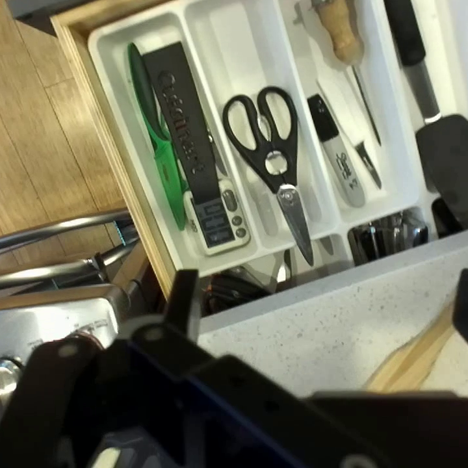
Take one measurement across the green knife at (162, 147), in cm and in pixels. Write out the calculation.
Actual size: about 19.6 cm
Opposite edges: (129, 45), (185, 219)
Size in the image = sqrt((185 - 129)^2 + (219 - 45)^2) = 183 px
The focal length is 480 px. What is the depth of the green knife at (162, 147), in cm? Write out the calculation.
Distance from the camera = focal length * actual size / size in the image = 480 * 19.6 / 183 = 51.4 cm
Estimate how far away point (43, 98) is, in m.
1.241
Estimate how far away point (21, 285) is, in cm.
60.2
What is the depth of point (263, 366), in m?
0.445
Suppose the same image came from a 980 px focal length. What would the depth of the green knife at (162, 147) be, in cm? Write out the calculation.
Distance from the camera = focal length * actual size / size in the image = 980 * 19.6 / 183 = 105.0 cm
